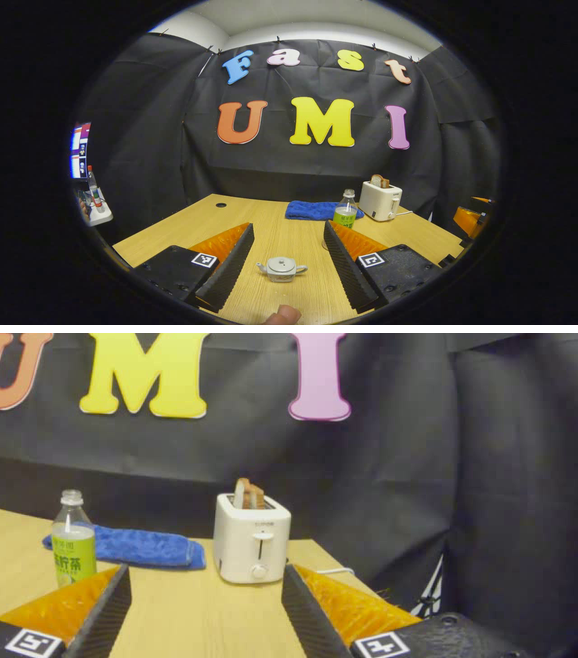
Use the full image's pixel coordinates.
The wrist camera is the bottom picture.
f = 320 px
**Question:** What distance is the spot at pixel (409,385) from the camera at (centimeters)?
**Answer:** ~73.4 cm

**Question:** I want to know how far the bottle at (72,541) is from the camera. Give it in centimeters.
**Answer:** ~33.9 cm

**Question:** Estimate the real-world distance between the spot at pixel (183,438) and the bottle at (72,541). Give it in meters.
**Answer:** ~0.466 m

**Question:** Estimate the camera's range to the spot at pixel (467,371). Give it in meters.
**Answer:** ~0.637 m

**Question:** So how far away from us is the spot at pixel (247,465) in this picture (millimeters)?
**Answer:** ~765 mm

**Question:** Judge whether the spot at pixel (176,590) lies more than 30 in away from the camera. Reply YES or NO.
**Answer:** NO

